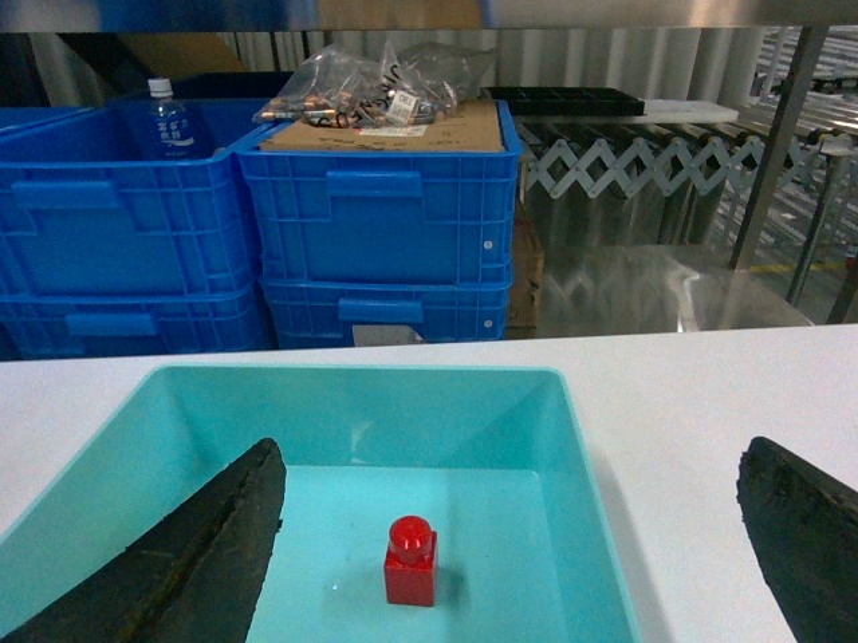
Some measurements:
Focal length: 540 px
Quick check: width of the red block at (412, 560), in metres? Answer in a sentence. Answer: A gripper closing on the red block at (412, 560) needs an opening of about 0.032 metres.
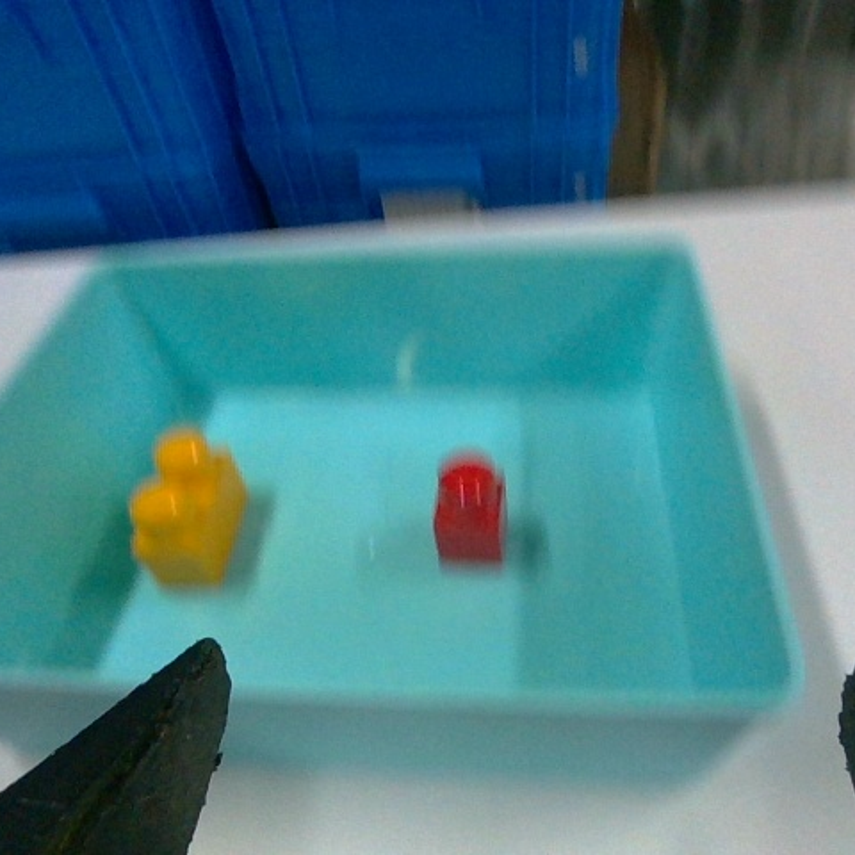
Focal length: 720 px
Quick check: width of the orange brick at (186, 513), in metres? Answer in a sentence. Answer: A gripper closing on the orange brick at (186, 513) needs an opening of about 0.052 metres.
